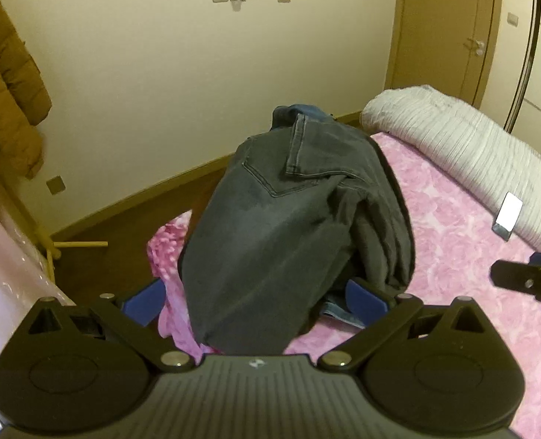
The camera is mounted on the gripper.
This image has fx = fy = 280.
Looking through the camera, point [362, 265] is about 17.3 in away.
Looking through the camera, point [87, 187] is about 53.7 in away.
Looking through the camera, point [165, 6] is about 38.2 in away.
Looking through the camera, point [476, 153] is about 29.4 in away.
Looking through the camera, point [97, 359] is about 2.1 in away.
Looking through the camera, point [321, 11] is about 56.9 in away.
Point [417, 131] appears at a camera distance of 34.2 in.
